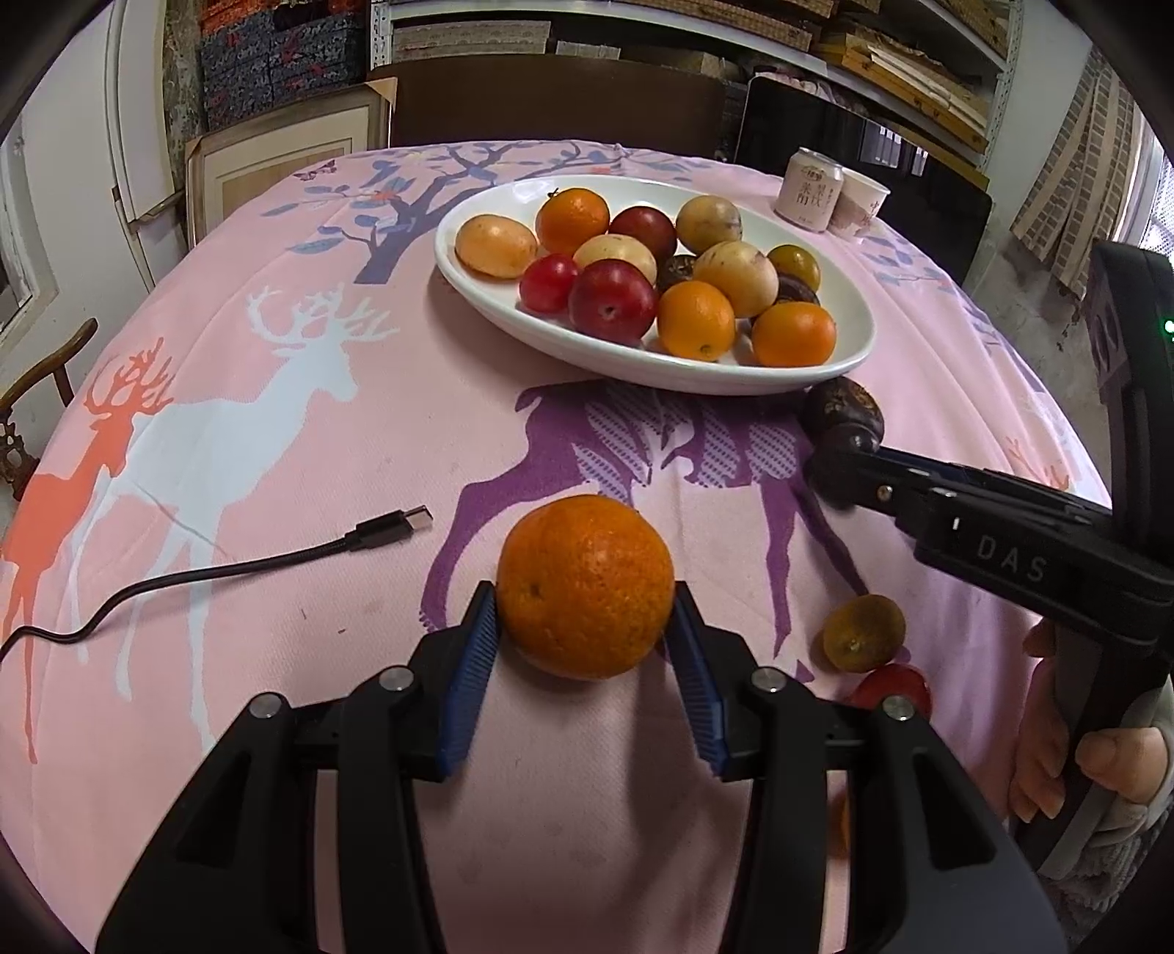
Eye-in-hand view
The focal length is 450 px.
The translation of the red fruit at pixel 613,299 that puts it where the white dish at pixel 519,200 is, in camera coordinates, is 5.5 cm left, 12.0 cm up and 9.3 cm forward.
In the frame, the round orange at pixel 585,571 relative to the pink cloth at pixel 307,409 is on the right.
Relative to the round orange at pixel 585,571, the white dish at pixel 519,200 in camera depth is farther.
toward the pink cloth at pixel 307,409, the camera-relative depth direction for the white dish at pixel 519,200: closer
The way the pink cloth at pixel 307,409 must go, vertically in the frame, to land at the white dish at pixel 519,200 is up.
